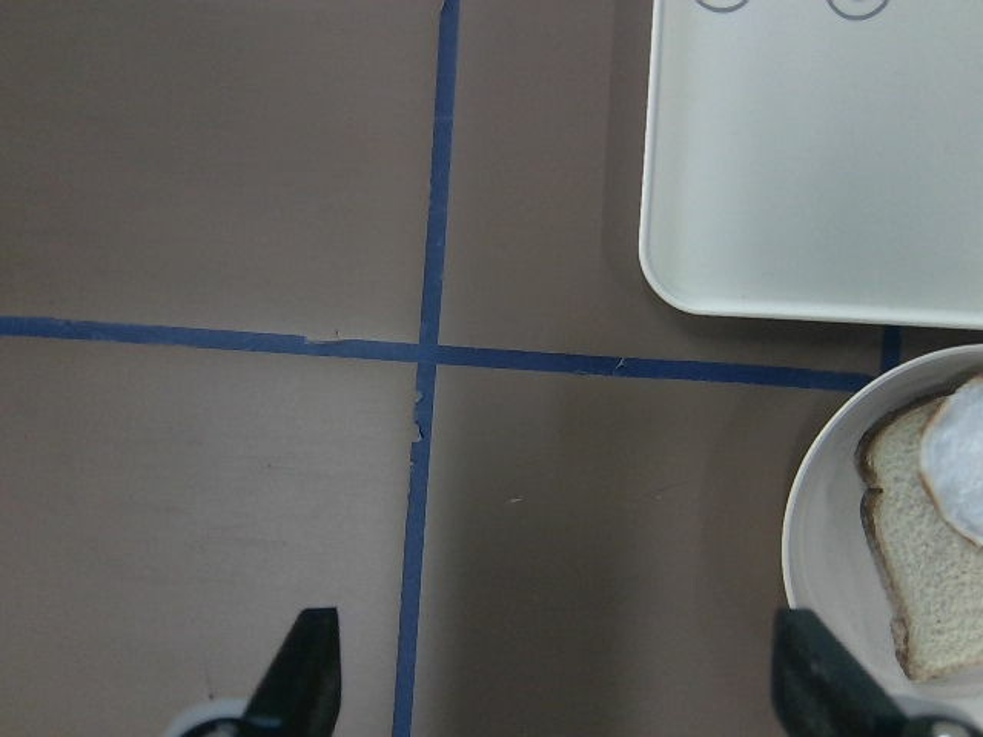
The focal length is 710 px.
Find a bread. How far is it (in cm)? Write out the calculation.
Position in the image: (930, 567)
Endpoints: (890, 414), (957, 669)
Size in pixels = sqrt((957 - 890)^2 + (669 - 414)^2) = 264 px
Physical size ≈ 13.3 cm
Distance = focal length * physical size / size in pixels = 710 * 13.3 / 264 = 35.8 cm
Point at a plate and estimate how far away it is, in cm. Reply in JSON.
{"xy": [827, 561], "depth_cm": 36.8}
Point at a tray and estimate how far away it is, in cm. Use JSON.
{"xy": [814, 180], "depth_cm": 36.4}
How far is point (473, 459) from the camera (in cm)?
37.3
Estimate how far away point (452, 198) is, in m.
0.368
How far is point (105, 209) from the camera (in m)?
0.370
